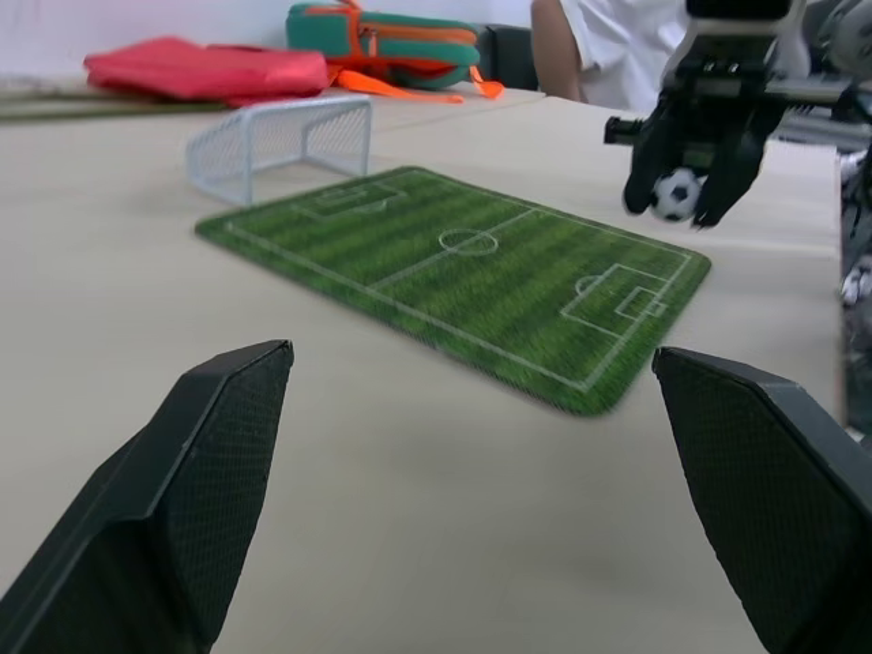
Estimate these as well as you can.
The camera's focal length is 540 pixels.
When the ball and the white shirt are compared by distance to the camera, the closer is the ball.
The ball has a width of 0.02 m.
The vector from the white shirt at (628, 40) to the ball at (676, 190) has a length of 0.95 m.
